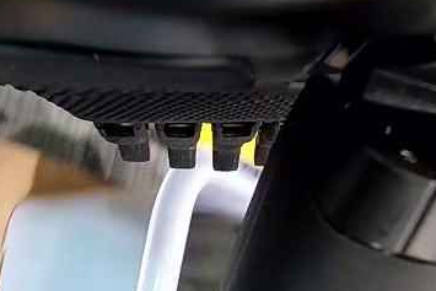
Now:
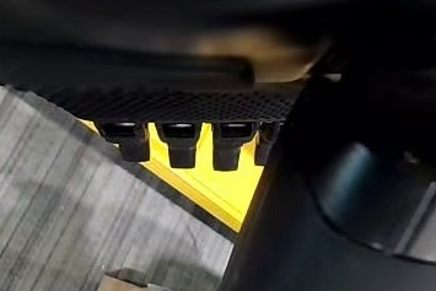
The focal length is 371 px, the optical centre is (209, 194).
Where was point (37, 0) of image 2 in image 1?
on the gripper
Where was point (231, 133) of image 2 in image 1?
on the gripper
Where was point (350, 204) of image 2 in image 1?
on the gripper
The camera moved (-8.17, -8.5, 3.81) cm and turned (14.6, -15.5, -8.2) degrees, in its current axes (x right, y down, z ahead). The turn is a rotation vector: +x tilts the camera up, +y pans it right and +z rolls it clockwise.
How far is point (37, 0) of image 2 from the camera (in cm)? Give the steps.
In image 1: it moves with the camera, so can't triangulate
Estimated depth ≈ 4.8 cm
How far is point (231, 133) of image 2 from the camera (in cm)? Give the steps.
In image 1: it moves with the camera, so can't triangulate
Estimated depth ≈ 11.9 cm
